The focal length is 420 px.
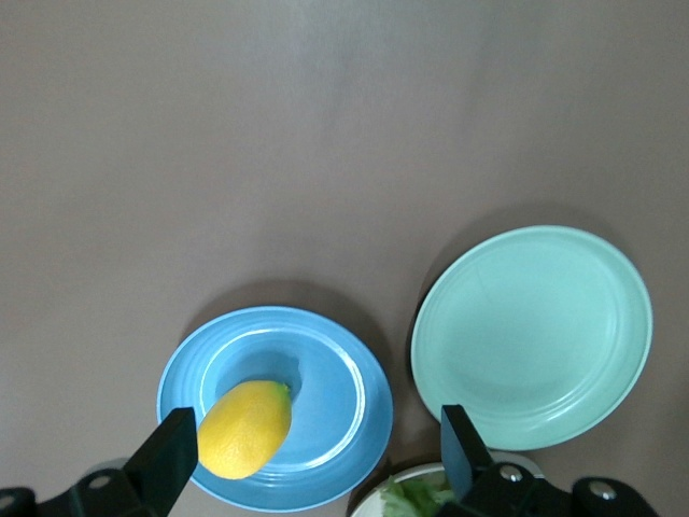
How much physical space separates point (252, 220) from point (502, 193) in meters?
0.202

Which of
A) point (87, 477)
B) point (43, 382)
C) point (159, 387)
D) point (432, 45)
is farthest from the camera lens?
point (43, 382)

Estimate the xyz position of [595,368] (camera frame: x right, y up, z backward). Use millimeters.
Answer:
(219, -96, -363)

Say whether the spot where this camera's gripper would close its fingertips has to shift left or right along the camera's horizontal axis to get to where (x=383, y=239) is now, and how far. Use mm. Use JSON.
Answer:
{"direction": "right", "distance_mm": 41}

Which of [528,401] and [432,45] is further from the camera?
[528,401]

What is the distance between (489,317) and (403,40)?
0.229 m

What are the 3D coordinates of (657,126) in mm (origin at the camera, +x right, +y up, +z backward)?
(244, 105, -325)

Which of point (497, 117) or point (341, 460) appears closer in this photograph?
point (497, 117)

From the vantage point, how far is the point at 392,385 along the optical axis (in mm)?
375

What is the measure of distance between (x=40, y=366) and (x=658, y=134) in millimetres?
550

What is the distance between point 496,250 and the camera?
33.2 centimetres

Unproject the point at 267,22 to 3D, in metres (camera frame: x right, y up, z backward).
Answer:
(-0.057, 0.171, -0.297)

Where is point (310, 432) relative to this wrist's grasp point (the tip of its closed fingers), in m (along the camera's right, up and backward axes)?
(-0.022, -0.096, -0.211)

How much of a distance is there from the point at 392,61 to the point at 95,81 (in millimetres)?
219

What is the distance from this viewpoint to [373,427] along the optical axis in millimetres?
363

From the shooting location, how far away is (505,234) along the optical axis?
32.4 centimetres

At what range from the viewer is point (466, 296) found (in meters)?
0.345

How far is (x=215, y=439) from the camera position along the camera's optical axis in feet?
0.997

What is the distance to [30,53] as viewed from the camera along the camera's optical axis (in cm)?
29.7

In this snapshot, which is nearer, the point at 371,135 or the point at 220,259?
the point at 371,135

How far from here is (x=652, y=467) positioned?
1.336ft

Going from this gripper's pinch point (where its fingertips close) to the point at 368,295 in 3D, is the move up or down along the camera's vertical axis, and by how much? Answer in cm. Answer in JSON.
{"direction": "up", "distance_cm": 3.0}

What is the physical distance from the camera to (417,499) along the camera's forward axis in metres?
0.379

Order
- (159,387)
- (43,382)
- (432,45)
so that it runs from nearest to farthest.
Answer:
(432,45) < (159,387) < (43,382)

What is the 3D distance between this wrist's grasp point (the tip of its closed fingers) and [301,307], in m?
0.193

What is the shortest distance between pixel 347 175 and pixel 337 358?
0.498 ft

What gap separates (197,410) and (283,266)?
0.148 meters
